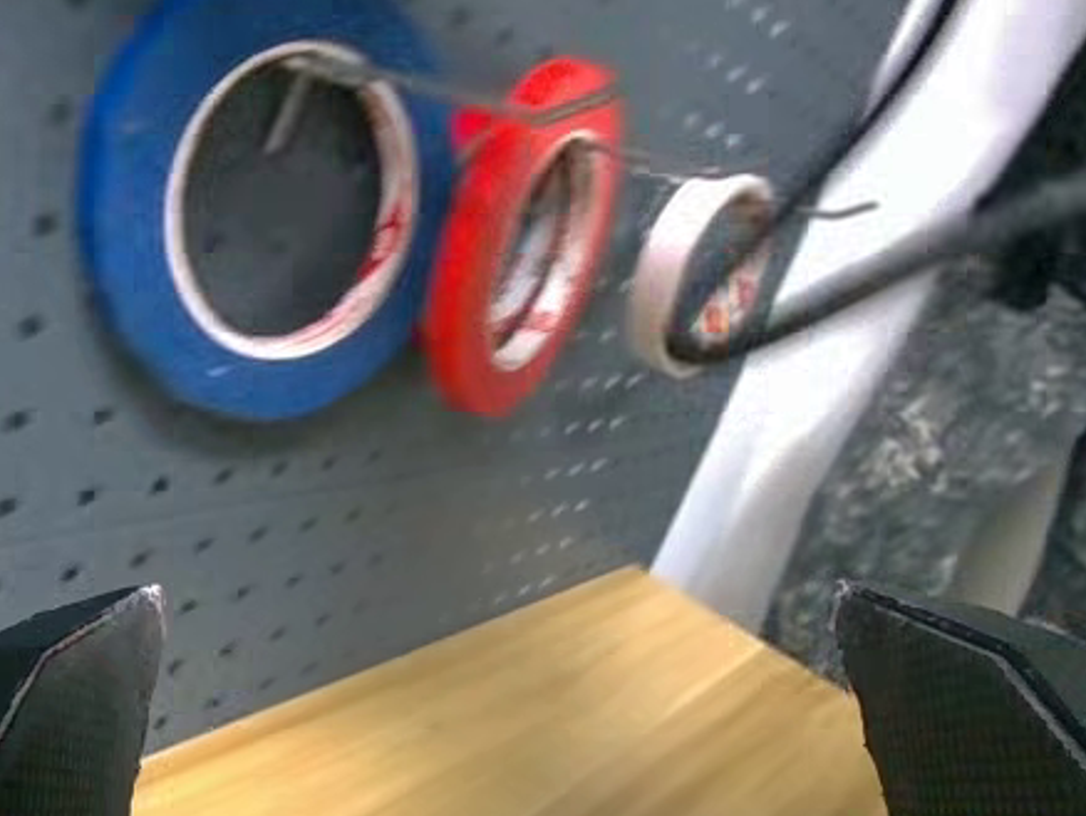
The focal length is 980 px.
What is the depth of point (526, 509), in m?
0.48
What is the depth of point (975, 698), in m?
0.08
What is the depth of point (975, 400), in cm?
90.7
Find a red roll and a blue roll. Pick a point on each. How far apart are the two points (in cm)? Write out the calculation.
Red roll: pixel (479, 358), depth ≈ 32.2 cm
Blue roll: pixel (249, 8), depth ≈ 22.1 cm
Gap in the image plane ≈ 8.6 cm
Depth gap = 32.2 - 22.1 = 10.1 cm
Distance = √(gap in the image plane² + depth gap²) = √(8.6² + 10.1²) = 13.3 cm
